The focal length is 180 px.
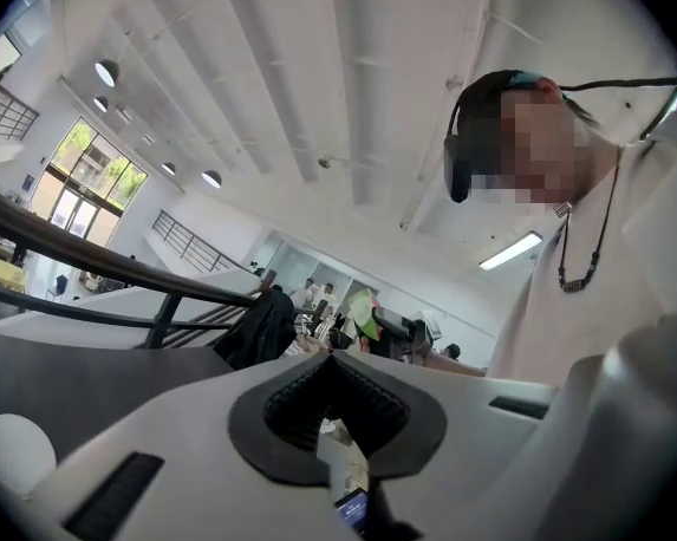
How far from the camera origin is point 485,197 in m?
1.473

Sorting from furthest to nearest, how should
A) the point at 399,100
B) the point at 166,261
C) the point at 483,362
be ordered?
the point at 166,261 > the point at 483,362 > the point at 399,100

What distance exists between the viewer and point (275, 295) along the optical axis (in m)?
0.731

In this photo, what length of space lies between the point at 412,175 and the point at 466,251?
1384mm

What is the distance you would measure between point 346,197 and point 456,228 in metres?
1.714

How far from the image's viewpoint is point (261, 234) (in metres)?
3.038

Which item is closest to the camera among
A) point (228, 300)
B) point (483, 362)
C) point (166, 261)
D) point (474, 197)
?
point (228, 300)

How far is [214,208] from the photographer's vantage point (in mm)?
3263

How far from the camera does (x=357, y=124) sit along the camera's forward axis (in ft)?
4.847

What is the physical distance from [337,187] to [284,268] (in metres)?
2.129

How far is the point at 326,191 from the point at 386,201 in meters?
1.092

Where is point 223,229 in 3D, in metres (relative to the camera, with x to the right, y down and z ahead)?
(-2.242, -0.790, 3.089)

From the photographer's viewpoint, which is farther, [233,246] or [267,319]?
[233,246]

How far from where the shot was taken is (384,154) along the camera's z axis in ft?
5.691

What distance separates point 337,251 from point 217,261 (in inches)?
84.54

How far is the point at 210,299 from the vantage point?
0.554m

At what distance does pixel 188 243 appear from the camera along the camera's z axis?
117.91 inches

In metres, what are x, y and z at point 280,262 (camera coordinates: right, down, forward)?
(-1.307, -0.170, 3.925)

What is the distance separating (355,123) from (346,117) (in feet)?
0.418

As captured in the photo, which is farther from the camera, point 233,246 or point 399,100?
point 233,246

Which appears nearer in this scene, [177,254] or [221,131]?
[221,131]

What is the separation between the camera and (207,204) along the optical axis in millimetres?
3316

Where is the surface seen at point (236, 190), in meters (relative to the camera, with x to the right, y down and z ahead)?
(-2.148, -1.687, 3.277)
